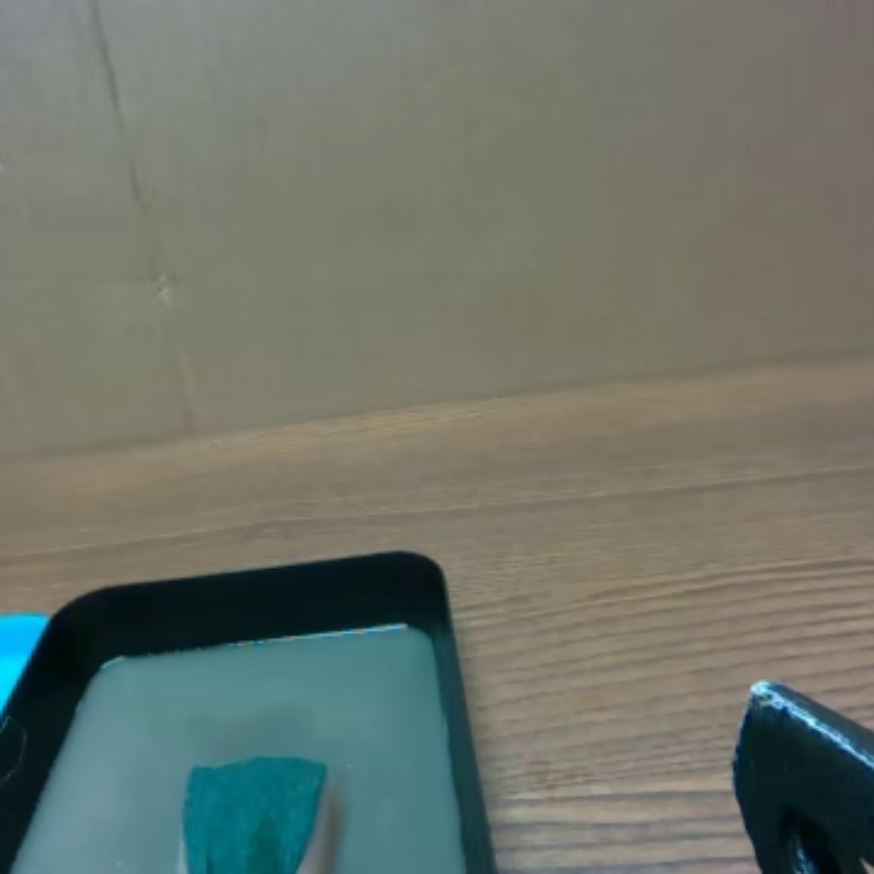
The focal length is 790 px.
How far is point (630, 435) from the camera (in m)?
0.540
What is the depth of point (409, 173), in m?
0.568
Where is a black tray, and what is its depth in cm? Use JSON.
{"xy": [241, 598], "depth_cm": 38.3}
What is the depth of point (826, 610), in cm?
36.1
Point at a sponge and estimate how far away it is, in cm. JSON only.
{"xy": [253, 809], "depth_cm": 26.7}
